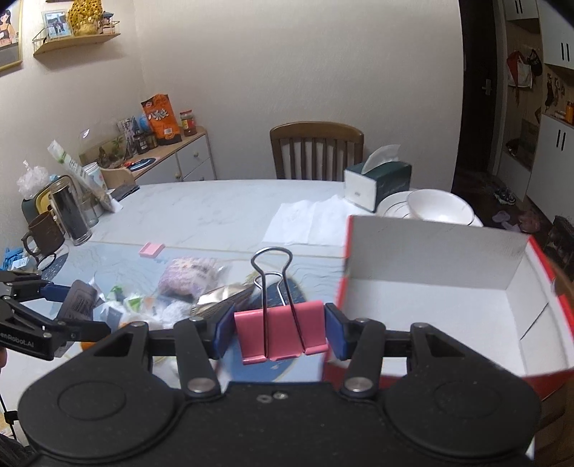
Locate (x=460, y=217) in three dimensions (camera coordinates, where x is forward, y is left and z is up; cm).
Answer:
(35.7, -28.7, 4.6)

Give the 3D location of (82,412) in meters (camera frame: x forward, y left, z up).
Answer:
(0.037, 0.042, -0.036)

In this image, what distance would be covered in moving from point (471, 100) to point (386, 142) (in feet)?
6.374

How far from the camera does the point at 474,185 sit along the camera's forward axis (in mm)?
2132

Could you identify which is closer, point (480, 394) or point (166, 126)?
point (480, 394)

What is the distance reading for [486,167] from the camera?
2.283 meters

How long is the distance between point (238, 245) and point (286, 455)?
0.455 meters

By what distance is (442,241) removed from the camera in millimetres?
306

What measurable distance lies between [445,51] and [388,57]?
0.284 m

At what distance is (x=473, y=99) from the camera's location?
1.906 m

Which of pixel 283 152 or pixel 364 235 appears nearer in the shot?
pixel 364 235

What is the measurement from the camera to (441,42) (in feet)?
2.458

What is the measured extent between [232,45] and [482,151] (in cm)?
273.7

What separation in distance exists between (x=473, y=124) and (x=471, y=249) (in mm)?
2805

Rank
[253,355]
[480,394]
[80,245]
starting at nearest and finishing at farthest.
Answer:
[480,394] < [253,355] < [80,245]

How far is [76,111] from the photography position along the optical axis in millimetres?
763

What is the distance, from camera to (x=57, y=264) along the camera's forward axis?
0.500m

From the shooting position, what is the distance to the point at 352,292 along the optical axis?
1.186 feet

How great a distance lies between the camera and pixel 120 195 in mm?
756

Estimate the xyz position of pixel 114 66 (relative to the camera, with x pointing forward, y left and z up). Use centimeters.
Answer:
(90.8, 82.7, 89.0)

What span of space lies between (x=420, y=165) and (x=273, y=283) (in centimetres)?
112.0

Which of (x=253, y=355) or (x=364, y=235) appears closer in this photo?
(x=253, y=355)

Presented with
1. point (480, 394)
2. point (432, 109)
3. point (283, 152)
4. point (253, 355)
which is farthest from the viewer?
point (283, 152)
